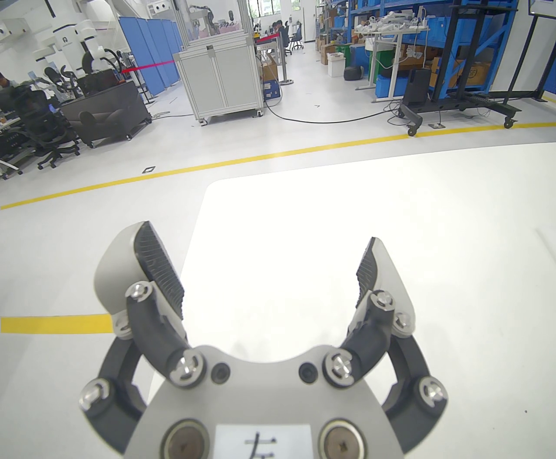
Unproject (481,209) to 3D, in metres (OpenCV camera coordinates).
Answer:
(0.327, -0.031, 0.301)

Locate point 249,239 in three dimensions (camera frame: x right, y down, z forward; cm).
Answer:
(-3.3, 1.4, 32.9)

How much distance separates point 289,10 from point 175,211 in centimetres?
716.8

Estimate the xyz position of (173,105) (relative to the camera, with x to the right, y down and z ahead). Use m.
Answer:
(-2.041, -2.642, 4.292)

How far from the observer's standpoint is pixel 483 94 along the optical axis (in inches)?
83.02

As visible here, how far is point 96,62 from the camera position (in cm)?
267.3

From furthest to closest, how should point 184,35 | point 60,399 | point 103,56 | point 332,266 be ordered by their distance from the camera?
1. point 103,56
2. point 184,35
3. point 60,399
4. point 332,266

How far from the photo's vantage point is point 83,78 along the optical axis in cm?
270.5

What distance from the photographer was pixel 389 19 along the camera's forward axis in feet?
7.38

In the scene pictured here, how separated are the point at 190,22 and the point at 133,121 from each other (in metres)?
1.75

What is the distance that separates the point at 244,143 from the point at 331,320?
2.40 m

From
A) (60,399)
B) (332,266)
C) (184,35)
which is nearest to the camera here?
(332,266)

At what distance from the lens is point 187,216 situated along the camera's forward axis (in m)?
1.59

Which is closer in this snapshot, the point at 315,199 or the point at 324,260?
the point at 324,260

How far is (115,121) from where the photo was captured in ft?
9.76

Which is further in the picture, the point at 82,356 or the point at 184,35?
the point at 184,35

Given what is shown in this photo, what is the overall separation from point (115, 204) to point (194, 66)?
1.97 m

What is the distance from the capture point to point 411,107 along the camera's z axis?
1931 millimetres

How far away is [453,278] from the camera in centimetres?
24.0

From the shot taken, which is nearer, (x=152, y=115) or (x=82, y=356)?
(x=82, y=356)

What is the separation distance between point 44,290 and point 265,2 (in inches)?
307.47

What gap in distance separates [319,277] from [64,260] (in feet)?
6.71

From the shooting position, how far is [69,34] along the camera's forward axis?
2.41 m
